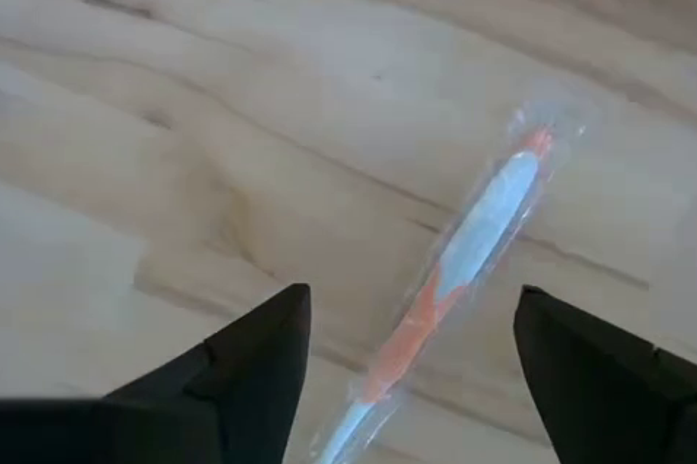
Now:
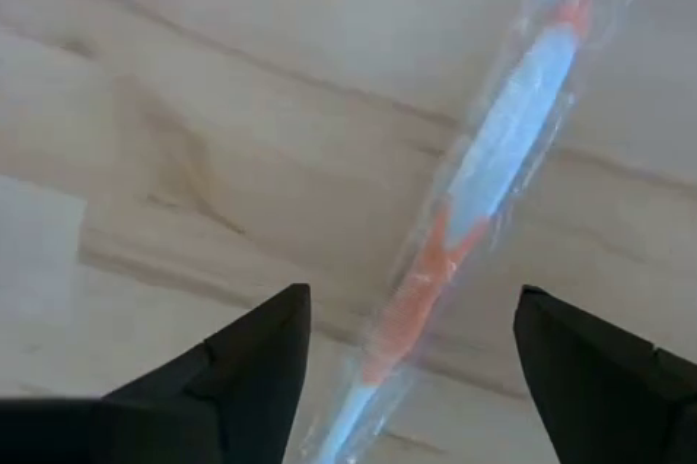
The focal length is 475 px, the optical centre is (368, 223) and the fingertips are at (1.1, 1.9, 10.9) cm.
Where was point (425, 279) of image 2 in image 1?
[417, 324]
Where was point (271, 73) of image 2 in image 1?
[309, 155]
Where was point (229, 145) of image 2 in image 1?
[268, 206]
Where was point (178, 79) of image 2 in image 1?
[235, 152]
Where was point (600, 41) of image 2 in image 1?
[555, 166]
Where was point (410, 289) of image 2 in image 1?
[405, 330]
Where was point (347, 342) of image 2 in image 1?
[351, 369]
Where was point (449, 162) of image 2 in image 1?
[442, 238]
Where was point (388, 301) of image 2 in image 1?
[387, 339]
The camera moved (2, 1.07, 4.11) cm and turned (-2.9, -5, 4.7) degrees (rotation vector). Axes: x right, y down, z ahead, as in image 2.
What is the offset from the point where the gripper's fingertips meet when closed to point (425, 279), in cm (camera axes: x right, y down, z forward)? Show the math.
In image 1: (417, 324)
Lens distortion: small
With the camera's turn undone = (417, 324) rotated by (2.9, 5, -4.7) degrees = (466, 294)
Parallax in x = 466 - 425 = 41 px
Pixels from centre = 466 - 368 = 98 px
Depth = (focal length * move right - pixels from centre * move ahead) / parallax = (475 * 2 - 98 * 4.11) / 41 = (950 - 402.78) / 41 = 547.22 / 41 = 13.3 cm
Right of the camera = (x - centre x) * depth / focal length = (425 - 368) * 13.3 / 475 = 1.6 cm
Down from the camera = (y - centre y) * depth / focal length = (279 - 223) * 13.3 / 475 = 1.6 cm
From the fingertips = (right, down, depth) - fingertips = (1.6, 1.6, 13.3) - (1.1, 1.9, 10.9) = (0.5, -0.3, 2.4) cm
Between the fingers? no
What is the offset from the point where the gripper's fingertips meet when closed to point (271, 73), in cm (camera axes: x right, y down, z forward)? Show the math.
In image 1: (309, 155)
Lens distortion: small
With the camera's turn undone = (309, 155) rotated by (2.9, 5, -4.7) degrees = (344, 134)
Parallax in x = 344 - 271 = 73 px
Pixels from centre = 344 - 368 = -24 px
Depth = (focal length * move right - pixels from centre * move ahead) / parallax = (475 * 2 - (-24) * 4.11) / 73 = (950 - (-98.64)) / 73 = 1048.64 / 73 = 14.4 cm
Right of the camera = (x - centre x) * depth / focal length = (271 - 368) * 14.4 / 475 = -2.9 cm
Down from the camera = (y - centre y) * depth / focal length = (73 - 223) * 14.4 / 475 = -4.5 cm
From the fingertips = (right, down, depth) - fingertips = (-2.9, -4.5, 14.4) - (1.1, 1.9, 10.9) = (-4.0, -6.4, 3.5) cm
Between the fingers? no
